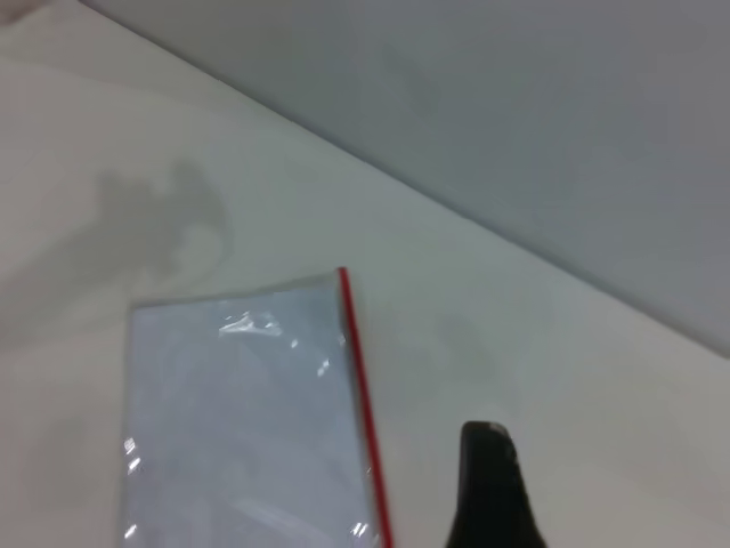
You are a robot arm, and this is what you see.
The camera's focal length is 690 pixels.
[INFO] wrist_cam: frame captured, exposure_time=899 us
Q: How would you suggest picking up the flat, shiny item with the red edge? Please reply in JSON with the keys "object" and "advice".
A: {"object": "clear plastic bag with a red edge", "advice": "Pinch it gently along the red strip, since that edge is easier to grip than the thin, slippery plastic, and lift slowly."}
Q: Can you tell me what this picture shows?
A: A clear plastic bag with a red strip along one side lies on a pale surface, with a dark gripper finger poking in at the bottom, a soft shadow on the left and a grey area beyond the surface's edge.
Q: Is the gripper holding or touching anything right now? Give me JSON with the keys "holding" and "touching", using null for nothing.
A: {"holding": null, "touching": null}
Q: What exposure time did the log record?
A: The log recorded an exposure time of 899 us.
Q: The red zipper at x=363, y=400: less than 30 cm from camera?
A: No.
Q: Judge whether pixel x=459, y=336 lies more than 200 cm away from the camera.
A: No.
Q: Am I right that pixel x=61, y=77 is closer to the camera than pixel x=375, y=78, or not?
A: No.
